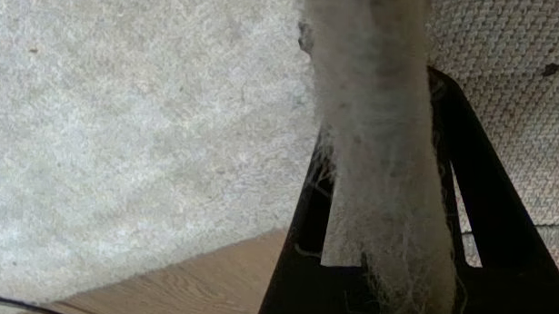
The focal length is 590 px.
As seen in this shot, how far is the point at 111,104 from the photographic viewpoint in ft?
1.273

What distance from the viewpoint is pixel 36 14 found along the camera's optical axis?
0.336 metres

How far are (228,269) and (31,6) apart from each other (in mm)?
298

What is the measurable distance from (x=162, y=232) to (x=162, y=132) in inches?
4.97

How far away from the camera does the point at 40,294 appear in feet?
2.002

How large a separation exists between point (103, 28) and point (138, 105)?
0.202 feet

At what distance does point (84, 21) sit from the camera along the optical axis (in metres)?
0.336

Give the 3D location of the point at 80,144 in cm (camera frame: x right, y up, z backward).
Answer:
(-13.8, 0.9, -42.2)

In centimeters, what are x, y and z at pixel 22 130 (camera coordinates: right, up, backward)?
(-17.5, 1.9, -41.7)

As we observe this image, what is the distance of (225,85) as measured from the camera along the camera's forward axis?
0.364m

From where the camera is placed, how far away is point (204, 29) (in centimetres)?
33.2

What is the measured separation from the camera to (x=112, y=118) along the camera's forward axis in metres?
0.397

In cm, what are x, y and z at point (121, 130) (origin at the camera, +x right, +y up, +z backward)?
(-10.6, 1.8, -40.6)

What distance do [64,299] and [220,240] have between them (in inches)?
8.54

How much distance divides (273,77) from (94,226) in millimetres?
233

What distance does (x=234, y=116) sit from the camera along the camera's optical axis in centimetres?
38.4

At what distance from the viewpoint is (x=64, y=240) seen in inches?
20.68

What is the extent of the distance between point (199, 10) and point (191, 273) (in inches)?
11.97
